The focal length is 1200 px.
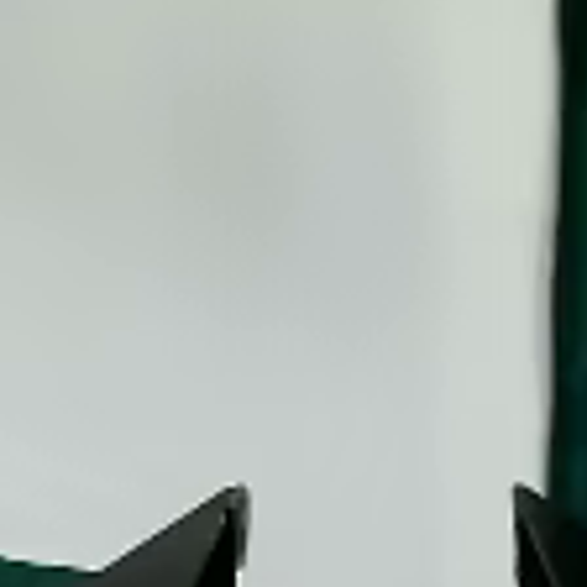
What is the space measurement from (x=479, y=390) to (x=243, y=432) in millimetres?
61

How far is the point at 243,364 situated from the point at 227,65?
7.2cm

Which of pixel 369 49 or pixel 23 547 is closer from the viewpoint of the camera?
pixel 369 49

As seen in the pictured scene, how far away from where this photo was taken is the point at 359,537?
0.295m

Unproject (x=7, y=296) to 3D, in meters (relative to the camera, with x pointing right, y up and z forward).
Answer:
(-0.070, -0.001, 0.296)

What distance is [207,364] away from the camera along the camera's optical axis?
0.288 metres

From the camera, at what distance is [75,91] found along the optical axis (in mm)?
266

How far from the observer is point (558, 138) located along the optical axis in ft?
0.781

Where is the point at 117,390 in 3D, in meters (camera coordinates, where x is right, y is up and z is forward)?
(-0.044, -0.024, 0.299)

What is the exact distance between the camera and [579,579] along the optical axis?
135 mm

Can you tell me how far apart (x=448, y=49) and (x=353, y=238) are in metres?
0.046

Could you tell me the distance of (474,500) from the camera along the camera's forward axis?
281mm

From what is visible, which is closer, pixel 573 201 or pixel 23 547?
pixel 573 201

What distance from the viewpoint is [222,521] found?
0.151 metres

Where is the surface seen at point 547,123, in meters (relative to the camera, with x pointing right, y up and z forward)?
(0.050, 0.034, 0.238)

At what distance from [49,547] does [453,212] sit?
156mm

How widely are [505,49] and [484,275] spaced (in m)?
0.048

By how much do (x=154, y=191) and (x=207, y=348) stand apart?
4.0 cm

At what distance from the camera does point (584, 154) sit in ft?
0.777

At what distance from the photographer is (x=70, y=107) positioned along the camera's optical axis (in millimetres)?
268
